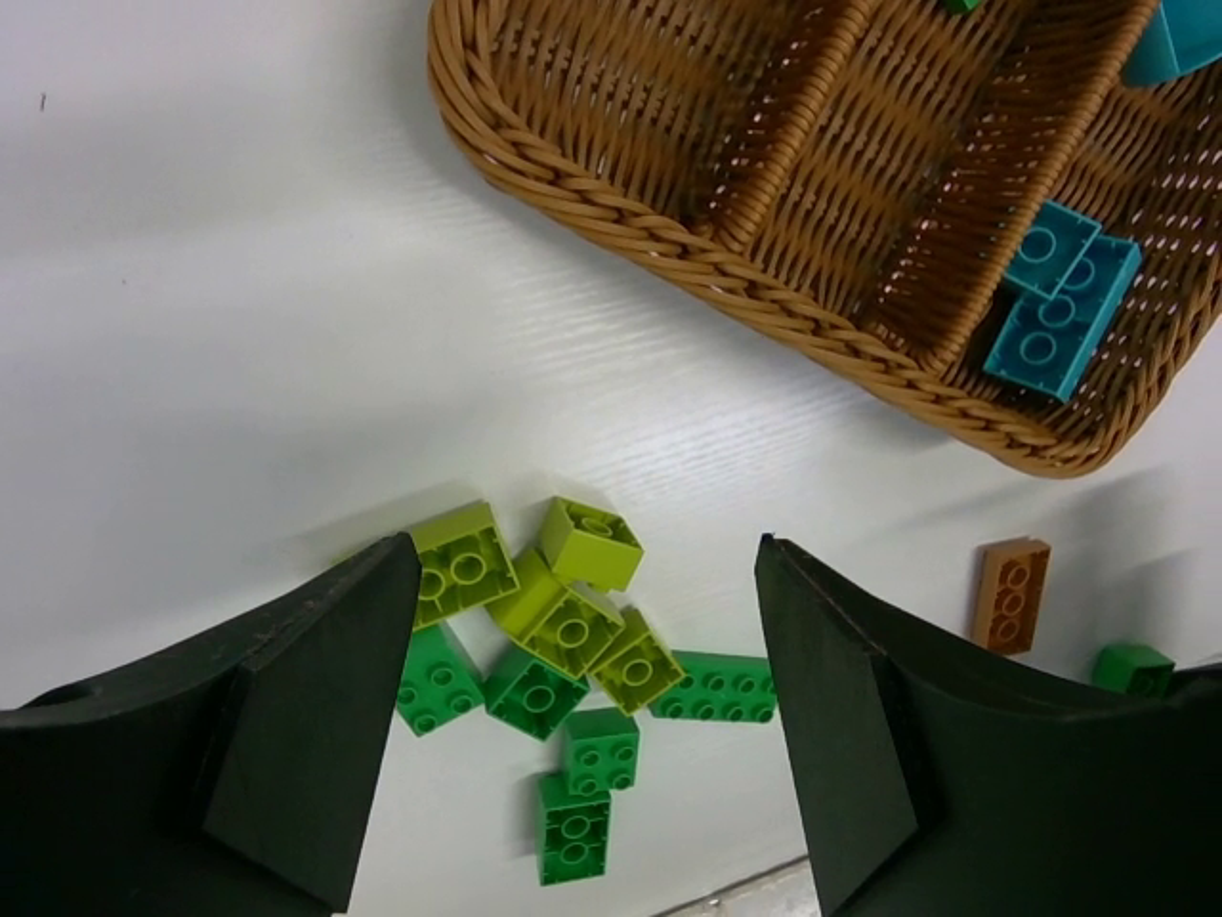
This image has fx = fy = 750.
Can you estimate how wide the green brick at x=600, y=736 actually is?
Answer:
approximately 3.3 centimeters
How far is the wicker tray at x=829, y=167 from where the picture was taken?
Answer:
approximately 27.8 centimeters
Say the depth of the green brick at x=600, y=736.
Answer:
approximately 32.9 centimeters
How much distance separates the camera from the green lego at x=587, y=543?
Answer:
approximately 27.9 centimeters
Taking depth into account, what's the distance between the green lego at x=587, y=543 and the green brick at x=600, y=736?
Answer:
approximately 10.4 centimeters
